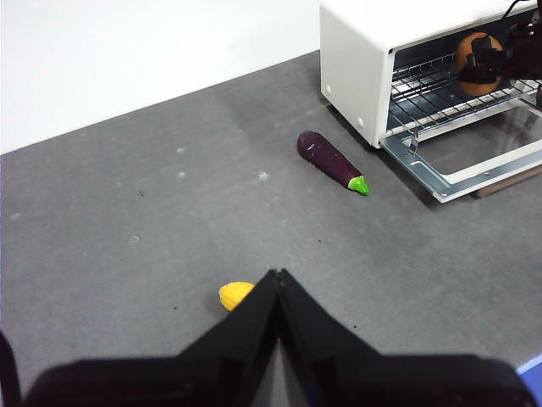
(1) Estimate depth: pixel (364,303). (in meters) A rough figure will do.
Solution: Pixel (364,303) sits about 0.48m away.
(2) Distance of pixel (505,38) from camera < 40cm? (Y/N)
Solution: N
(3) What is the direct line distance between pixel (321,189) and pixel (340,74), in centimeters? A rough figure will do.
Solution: About 20cm, straight-line.
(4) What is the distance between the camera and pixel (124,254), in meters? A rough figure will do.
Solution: Around 0.58m.
